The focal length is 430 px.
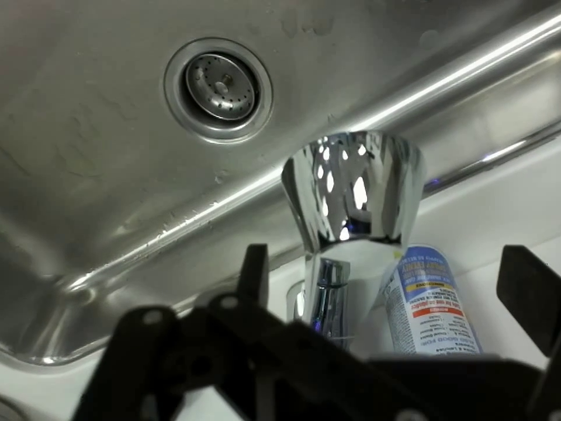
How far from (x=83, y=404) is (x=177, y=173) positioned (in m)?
0.456

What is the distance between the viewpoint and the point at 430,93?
39.8 centimetres

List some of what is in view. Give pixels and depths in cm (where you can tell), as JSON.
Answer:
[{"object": "spray can", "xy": [433, 299], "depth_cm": 35.7}, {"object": "nozzle", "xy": [357, 181]}]

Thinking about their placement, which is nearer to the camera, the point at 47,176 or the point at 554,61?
the point at 554,61

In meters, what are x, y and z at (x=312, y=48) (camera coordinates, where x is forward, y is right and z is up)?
(0.428, 0.033, 0.162)

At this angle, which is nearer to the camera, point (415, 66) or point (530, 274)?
point (530, 274)

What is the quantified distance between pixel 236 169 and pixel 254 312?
1.365ft

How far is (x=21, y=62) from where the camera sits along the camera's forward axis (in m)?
0.443

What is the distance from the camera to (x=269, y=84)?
17.82 inches

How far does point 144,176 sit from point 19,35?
183 millimetres

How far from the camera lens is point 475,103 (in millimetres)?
381

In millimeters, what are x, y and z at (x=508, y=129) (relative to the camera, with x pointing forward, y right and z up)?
(350, 191, 68)

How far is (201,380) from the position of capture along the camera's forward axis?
0.115m

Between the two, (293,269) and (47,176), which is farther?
(47,176)

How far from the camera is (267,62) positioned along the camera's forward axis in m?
0.439

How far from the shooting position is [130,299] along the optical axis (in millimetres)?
554

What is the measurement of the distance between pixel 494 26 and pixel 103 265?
0.546m

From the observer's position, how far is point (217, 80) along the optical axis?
0.457m
